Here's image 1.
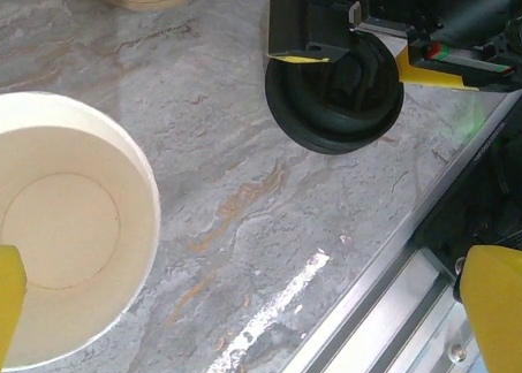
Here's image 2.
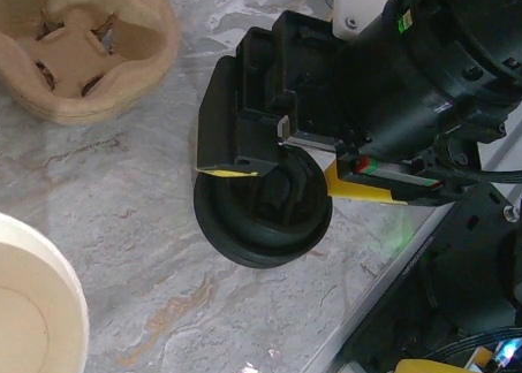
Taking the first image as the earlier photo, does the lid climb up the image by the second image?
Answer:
no
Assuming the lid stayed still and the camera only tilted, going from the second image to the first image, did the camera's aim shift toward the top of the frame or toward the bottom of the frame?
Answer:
toward the bottom of the frame
